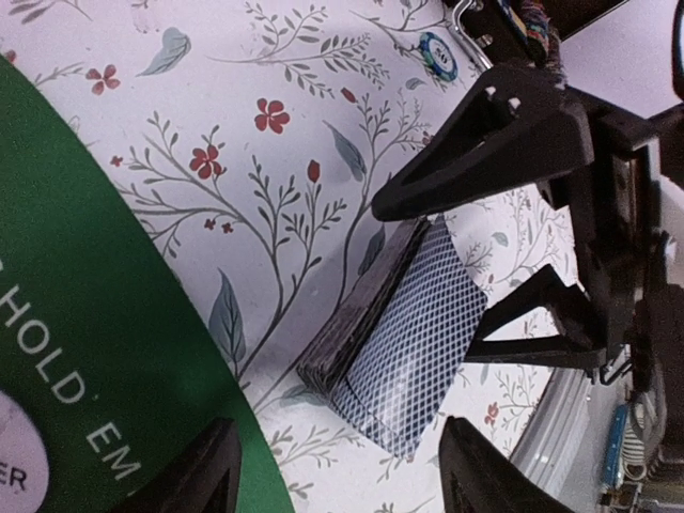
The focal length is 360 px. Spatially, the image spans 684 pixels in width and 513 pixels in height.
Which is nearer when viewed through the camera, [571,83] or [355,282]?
[355,282]

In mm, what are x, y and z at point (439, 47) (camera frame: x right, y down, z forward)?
(73, -148, 229)

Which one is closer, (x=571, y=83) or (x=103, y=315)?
(x=103, y=315)

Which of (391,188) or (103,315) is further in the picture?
(391,188)

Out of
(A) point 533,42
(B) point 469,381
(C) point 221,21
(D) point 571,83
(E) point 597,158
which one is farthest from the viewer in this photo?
(D) point 571,83

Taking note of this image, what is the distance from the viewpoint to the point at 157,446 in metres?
0.095

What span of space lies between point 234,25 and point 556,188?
159mm

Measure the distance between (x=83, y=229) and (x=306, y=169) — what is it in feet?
0.292

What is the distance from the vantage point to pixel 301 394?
5.25 inches

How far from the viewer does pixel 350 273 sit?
15.6 centimetres

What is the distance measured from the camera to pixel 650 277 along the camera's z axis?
0.364 feet

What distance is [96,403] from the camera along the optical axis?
8.6 cm

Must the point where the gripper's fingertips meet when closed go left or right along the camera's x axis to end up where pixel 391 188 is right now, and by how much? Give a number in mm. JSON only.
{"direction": "right", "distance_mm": 19}

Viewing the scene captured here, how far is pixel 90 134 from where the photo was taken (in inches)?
3.75

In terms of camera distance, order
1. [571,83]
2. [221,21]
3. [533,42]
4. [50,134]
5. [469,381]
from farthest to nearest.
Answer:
1. [571,83]
2. [533,42]
3. [469,381]
4. [221,21]
5. [50,134]

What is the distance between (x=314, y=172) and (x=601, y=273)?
0.126 metres

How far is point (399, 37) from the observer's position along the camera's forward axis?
0.204 metres

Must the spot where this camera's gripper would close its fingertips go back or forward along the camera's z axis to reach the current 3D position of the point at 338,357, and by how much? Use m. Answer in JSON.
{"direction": "forward", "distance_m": 0.022}

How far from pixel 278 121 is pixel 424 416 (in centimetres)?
13.7

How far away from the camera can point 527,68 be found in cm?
10.8

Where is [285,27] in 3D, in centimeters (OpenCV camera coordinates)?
(-2.5, -10.7, 14.9)

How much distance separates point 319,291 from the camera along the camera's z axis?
145mm

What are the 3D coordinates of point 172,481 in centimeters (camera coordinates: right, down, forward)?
(-3.4, 4.7, 5.9)

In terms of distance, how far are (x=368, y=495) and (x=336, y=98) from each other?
0.190 meters

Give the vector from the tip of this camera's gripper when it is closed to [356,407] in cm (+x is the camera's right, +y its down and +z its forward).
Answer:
(0.6, 0.4, 2.8)

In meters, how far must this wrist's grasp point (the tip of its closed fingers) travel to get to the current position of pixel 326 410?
0.048

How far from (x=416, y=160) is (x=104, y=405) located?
0.441 feet
